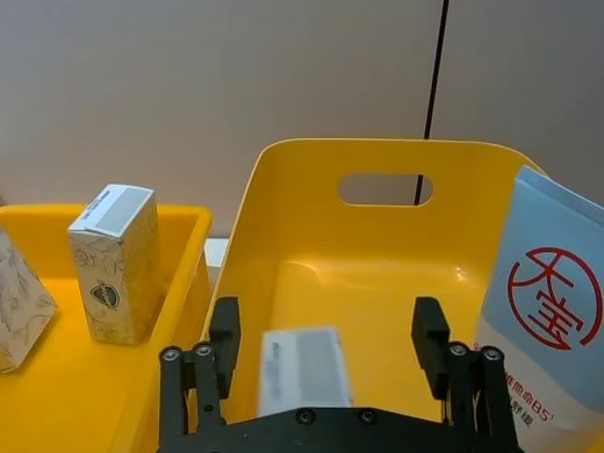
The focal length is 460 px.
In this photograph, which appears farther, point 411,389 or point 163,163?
point 163,163

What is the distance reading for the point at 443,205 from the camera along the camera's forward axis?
388 millimetres

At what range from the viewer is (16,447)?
10.57 inches

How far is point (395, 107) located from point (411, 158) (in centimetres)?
4.8

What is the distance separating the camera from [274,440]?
11.6 cm

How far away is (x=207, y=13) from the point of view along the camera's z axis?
13.70 inches

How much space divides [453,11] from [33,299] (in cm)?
37.6

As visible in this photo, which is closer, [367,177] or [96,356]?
[96,356]

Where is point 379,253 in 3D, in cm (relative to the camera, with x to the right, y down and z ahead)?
(7.0, 2.5, 41.5)

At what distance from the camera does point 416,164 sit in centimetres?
37.3

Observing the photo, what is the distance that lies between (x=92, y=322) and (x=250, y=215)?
0.137 m

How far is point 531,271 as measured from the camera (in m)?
0.178

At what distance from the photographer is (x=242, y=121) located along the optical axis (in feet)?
1.294

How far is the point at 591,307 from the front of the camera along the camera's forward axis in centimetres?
15.7

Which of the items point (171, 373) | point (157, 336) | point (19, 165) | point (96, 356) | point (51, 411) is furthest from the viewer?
point (19, 165)

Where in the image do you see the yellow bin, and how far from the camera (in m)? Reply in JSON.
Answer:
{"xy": [273, 210], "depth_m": 0.372}

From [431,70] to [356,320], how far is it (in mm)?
210

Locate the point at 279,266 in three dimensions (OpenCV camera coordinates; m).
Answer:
(-0.020, 0.035, 0.405)

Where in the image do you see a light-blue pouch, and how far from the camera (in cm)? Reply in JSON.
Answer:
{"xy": [560, 321], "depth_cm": 16.8}

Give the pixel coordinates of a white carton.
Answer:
(304, 371)
